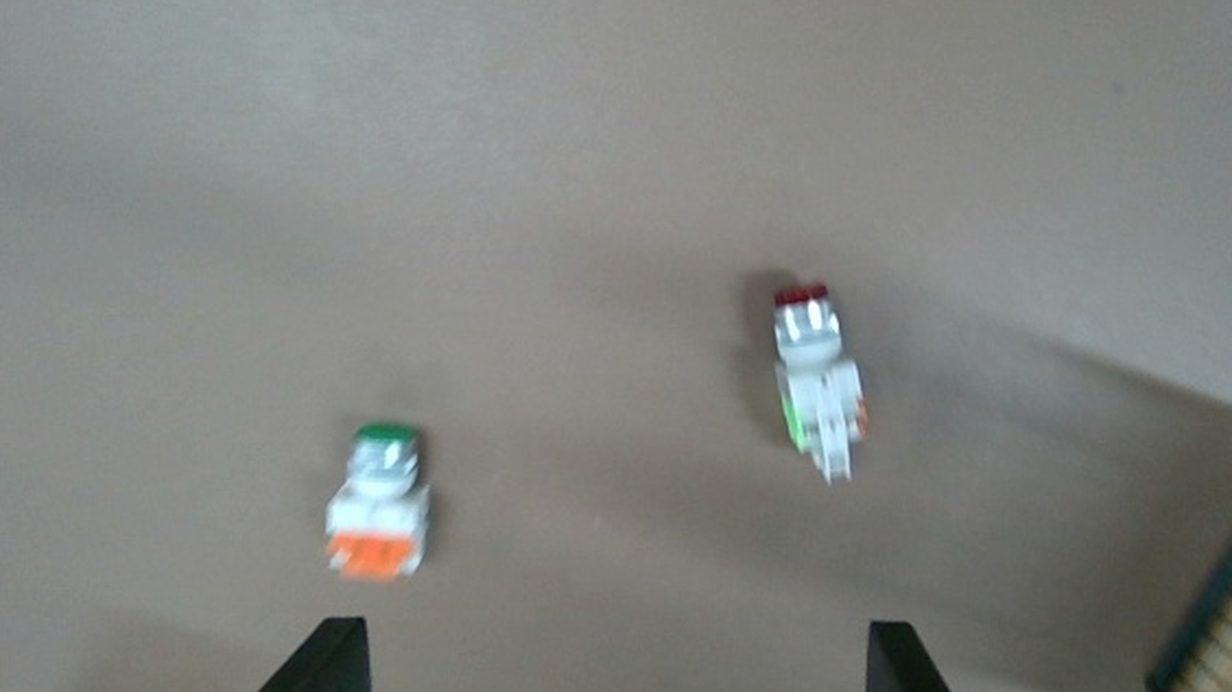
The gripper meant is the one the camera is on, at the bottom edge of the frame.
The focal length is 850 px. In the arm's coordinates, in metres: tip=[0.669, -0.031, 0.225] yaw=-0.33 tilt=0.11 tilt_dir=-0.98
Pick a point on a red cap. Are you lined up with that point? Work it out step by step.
Red cap: pixel (787, 295)
Where the gripper would land: (603, 405)
Offset right in the image ≈ 0.082 m
Offset up in the image ≈ 0.050 m
Image right, in the arm's axes = (cos(yaw), sin(yaw)) = (cos(-0.33), sin(-0.33)) = (0.946, -0.324)
Image up, in the arm's axes = (-sin(yaw), cos(yaw)) = (0.324, 0.946)
Move = offset right × image right + offset up × image up = 0.082 × (0.946, -0.324) + 0.050 × (0.324, 0.946) = (0.094, 0.021) m
New position = tip + move = (0.669, -0.031) + (0.094, 0.021) = (0.763, -0.010) m
Length of the move = √(0.094² + 0.021²) = 0.096 m
Lined up (within 0.02 m)? 0.096 ≥ 0.02, so no
